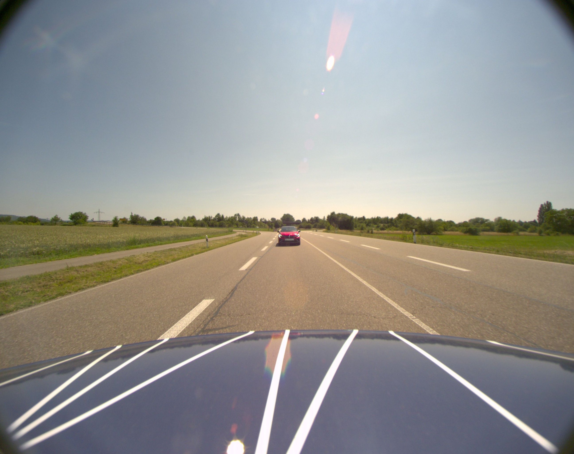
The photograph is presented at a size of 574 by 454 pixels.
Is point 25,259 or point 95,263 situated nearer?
point 95,263

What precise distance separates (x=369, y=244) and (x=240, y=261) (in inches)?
435

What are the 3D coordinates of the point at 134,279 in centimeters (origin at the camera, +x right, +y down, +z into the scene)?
(-539, 174, 707)

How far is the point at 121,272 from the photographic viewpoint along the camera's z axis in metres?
8.85

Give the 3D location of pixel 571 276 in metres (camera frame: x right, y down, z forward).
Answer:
(8.25, 1.36, 5.86)

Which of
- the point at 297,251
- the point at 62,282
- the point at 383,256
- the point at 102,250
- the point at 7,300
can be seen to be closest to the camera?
the point at 7,300

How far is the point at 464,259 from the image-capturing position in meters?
8.64

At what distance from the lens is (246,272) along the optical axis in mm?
7565

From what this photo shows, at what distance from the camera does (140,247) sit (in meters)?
16.6

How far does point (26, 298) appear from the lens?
5.82 metres

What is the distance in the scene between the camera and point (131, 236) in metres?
21.3

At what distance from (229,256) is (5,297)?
25.5ft

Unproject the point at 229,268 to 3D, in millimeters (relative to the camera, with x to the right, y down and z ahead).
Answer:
(-2400, 1616, 8292)

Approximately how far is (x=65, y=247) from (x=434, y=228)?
87865mm

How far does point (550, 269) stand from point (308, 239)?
58.4 ft

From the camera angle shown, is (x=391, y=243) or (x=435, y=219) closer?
(x=391, y=243)

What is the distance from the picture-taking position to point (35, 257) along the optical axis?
39.0 feet

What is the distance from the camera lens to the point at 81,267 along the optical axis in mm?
9304

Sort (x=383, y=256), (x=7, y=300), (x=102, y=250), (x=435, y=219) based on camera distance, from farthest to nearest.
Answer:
1. (x=435, y=219)
2. (x=102, y=250)
3. (x=383, y=256)
4. (x=7, y=300)

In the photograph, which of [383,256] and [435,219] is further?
[435,219]

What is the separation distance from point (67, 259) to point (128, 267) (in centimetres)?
464

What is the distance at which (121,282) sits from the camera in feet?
22.1

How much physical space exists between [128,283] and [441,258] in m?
12.3
